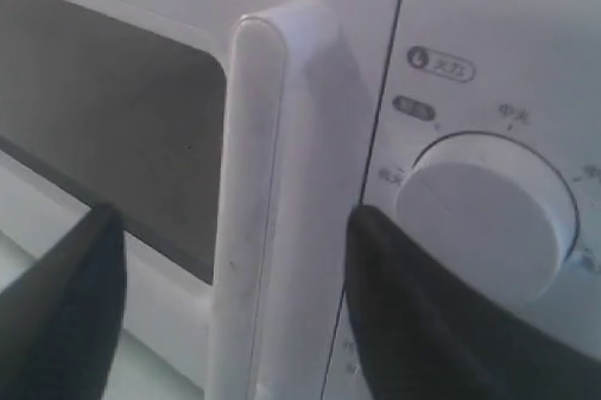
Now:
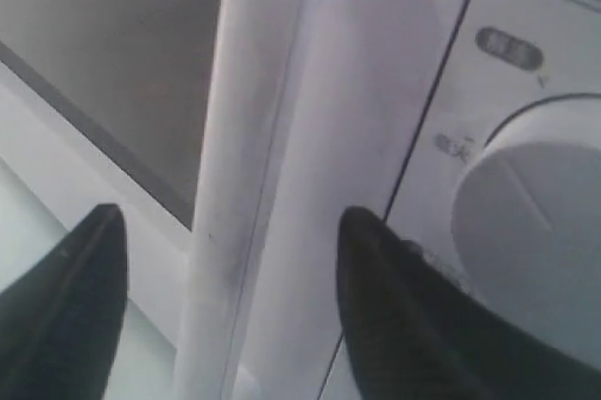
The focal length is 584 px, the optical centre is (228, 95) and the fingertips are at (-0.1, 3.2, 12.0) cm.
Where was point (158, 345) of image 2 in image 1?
[181, 389]
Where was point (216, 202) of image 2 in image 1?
[233, 235]
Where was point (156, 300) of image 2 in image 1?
[177, 349]
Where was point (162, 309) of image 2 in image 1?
[183, 354]
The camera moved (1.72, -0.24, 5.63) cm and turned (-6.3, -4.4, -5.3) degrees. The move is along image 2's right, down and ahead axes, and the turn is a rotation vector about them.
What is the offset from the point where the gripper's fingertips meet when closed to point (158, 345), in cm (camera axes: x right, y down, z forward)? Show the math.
In image 1: (181, 389)
Lens distortion: small
Without the rotation = (181, 389) rotated by (6.3, 4.4, 5.3) degrees = (204, 308)
Parallax in x = 204 − 158 = 46 px
Pixels from centre = 204 − 228 = -24 px
Depth = (focal length × move right − pixels from centre × move ahead) / parallax = (584 × 1.72 − (-24) × 5.63) / 46 = (1004.48 − (-135.12)) / 46 = 1139.6 / 46 = 24.8 cm
Right of the camera = (x − centre x) × depth / focal length = (158 − 228) × 24.8 / 584 = -3.0 cm
Down from the camera = (y − centre y) × depth / focal length = (345 − 95) × 24.8 / 584 = 10.6 cm
From the fingertips = (right, down, depth) − fingertips = (-3.0, 10.6, 24.8) − (-0.1, 3.2, 12.0) = (-2.9, 7.4, 12.8) cm
Between the fingers? no
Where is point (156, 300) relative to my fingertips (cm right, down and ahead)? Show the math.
In image 1: (177, 349)
Lens distortion: small
Without the rotation = (177, 349) rotated by (6.3, 4.4, 5.3) degrees = (204, 271)
Parallax in x = 204 − 156 = 48 px
Pixels from centre = 204 − 228 = -24 px
Depth = (focal length × move right − pixels from centre × move ahead) / parallax = (584 × 1.72 − (-24) × 5.63) / 48 = (1004.48 − (-135.12)) / 48 = 1139.6 / 48 = 23.7 cm
Right of the camera = (x − centre x) × depth / focal length = (156 − 228) × 23.7 / 584 = -2.9 cm
Down from the camera = (y − centre y) × depth / focal length = (300 − 95) × 23.7 / 584 = 8.3 cm
From the fingertips = (right, down, depth) − fingertips = (-2.9, 8.3, 23.7) − (-0.1, 3.2, 12.0) = (-2.8, 5.1, 11.7) cm
Between the fingers? no
